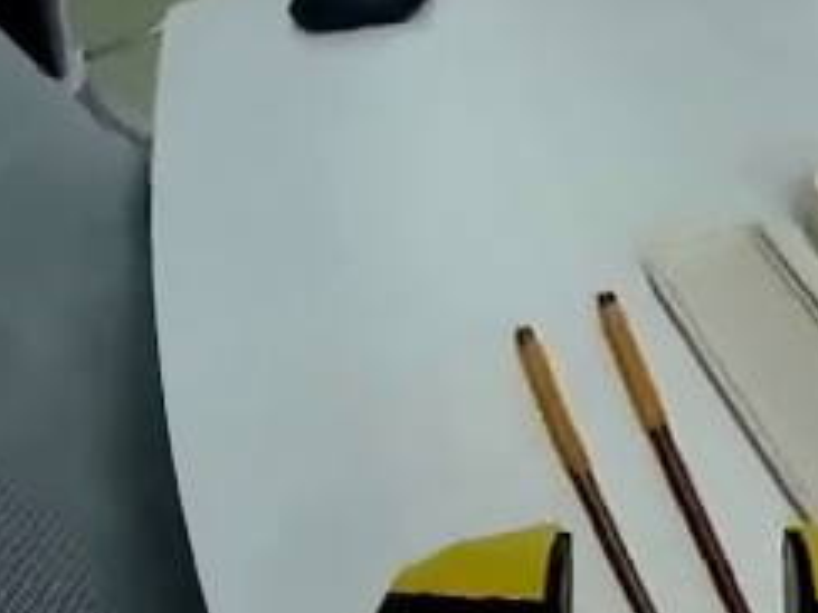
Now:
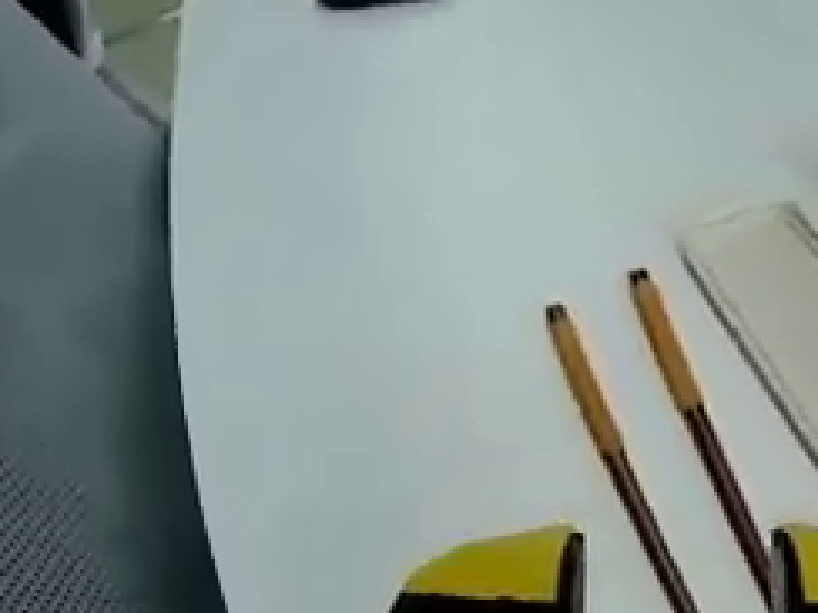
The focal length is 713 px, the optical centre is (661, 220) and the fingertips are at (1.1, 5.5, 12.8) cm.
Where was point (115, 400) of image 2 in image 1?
[99, 414]
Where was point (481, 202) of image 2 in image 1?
[454, 224]
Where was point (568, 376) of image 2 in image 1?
[536, 397]
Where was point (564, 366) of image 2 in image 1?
[533, 387]
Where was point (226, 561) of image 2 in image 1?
[211, 574]
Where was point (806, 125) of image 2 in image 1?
[776, 142]
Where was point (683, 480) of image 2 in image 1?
[649, 499]
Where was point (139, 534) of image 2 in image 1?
[124, 547]
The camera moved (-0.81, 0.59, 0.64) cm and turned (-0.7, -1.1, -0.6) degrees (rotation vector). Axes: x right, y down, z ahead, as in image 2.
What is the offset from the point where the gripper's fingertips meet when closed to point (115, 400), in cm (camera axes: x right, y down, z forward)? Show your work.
Match in image 1: (99, 414)
Lens distortion: too large to triangulate
Depth ≈ 21.8 cm
Right of the camera ≈ -22.1 cm
Down from the camera ≈ 7.3 cm
From the fingertips = (right, down, depth) − fingertips = (-22.1, 7.3, 21.8) − (1.1, 5.5, 12.8) = (-23.2, 1.8, 9.0) cm
Between the fingers? no
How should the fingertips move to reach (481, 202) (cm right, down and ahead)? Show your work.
Match in image 1: (454, 224)
Lens distortion: too large to triangulate
Depth ≈ 31.4 cm
Right of the camera ≈ -8.1 cm
Down from the camera ≈ -0.8 cm
From the fingertips = (right, down, depth) − fingertips = (-8.1, -0.8, 31.4) − (1.1, 5.5, 12.8) = (-9.2, -6.3, 18.6) cm
Between the fingers? no
